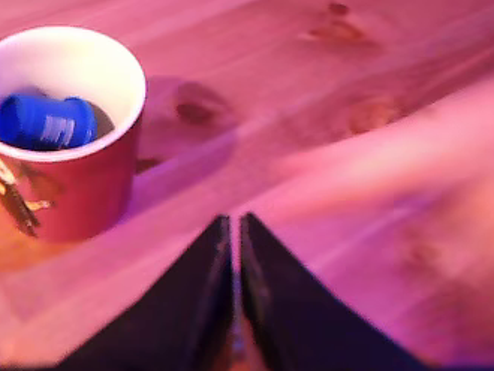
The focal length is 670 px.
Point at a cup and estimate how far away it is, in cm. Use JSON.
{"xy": [68, 193], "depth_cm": 30.5}
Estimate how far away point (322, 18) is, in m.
0.484
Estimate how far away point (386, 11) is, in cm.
49.6
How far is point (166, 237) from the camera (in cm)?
35.2
